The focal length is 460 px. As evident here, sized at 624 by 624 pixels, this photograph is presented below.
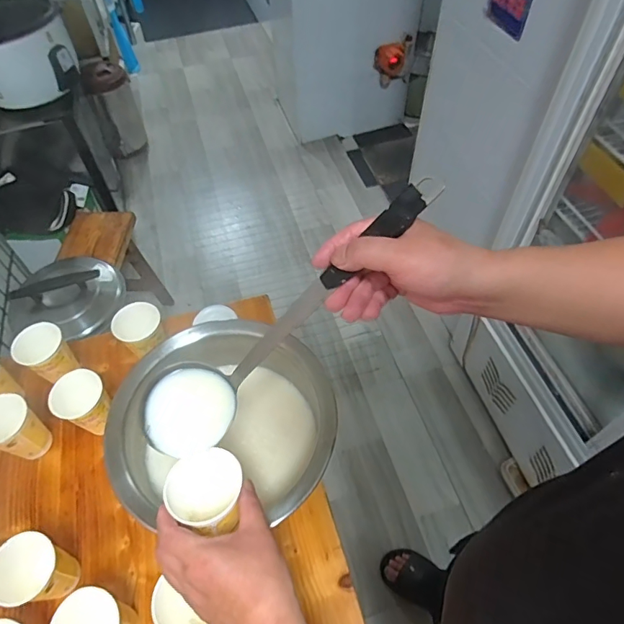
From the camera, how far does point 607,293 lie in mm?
355

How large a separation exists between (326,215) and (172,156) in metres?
0.828

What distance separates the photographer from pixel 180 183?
6.807 ft

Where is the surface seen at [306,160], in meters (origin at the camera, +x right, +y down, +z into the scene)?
(-0.028, -0.725, 2.171)

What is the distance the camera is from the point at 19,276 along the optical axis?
1.529 meters

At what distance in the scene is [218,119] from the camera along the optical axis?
92.69 inches

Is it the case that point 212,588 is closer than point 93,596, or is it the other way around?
point 212,588

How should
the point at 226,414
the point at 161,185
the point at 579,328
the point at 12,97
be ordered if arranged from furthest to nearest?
1. the point at 161,185
2. the point at 12,97
3. the point at 226,414
4. the point at 579,328

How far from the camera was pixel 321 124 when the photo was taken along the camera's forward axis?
220.3cm

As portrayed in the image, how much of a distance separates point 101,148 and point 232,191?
57.7 centimetres

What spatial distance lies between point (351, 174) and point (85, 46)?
133.5cm

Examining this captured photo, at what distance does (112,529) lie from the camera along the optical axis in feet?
2.151

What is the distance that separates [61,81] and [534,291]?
5.428 feet

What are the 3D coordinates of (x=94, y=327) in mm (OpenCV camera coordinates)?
(-619, 43, 1269)

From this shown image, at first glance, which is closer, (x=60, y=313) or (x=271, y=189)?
(x=60, y=313)

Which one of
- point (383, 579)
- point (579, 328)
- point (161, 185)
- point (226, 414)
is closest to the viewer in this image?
point (579, 328)

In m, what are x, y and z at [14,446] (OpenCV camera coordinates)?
(-0.437, 0.196, 0.652)

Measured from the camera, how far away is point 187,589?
0.383 meters

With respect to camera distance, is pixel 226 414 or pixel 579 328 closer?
pixel 579 328

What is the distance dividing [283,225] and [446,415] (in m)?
1.005

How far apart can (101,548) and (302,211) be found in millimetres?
1560

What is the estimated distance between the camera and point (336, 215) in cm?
193.8

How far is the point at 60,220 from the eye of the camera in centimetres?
146.3
